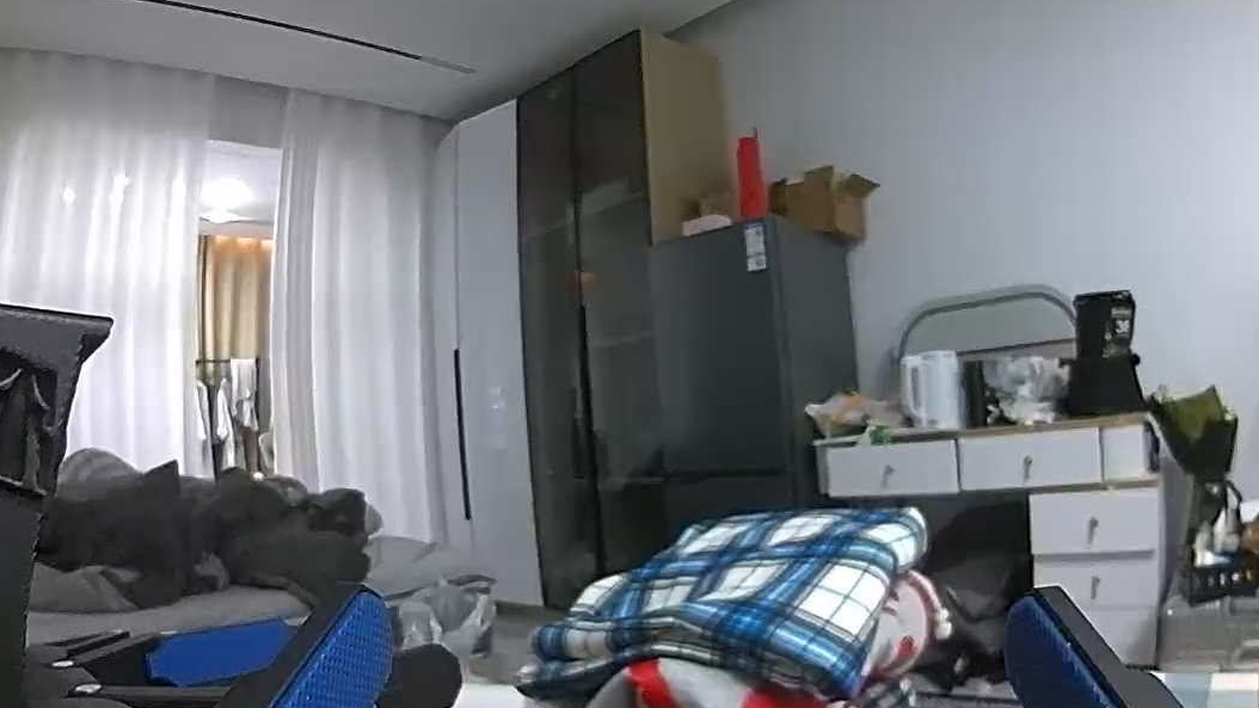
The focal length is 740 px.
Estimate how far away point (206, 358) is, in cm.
258.2
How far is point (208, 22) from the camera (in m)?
2.20
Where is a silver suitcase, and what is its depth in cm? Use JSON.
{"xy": [1207, 627], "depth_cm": 115.9}
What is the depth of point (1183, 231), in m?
1.77
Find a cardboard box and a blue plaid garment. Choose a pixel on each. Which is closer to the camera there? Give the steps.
Cardboard box: at (822, 201), depth ≈ 238.6 cm
Blue plaid garment: at (782, 593), depth ≈ 43.1 cm
Compare the depths: 43.1 < 238.6
Answer: blue plaid garment
